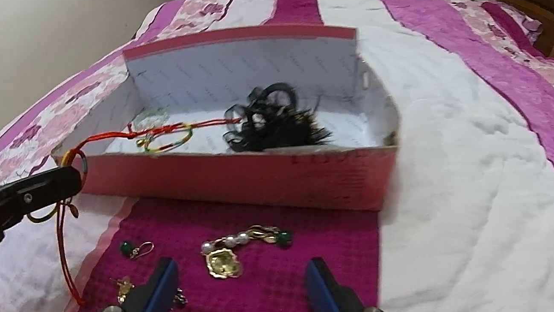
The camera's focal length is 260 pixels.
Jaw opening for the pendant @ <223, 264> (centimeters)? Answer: 1.8
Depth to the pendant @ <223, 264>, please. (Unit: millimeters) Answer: 142
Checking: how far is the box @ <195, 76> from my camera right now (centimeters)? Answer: 27.6
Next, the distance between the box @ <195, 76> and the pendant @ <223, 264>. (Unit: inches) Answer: 8.8
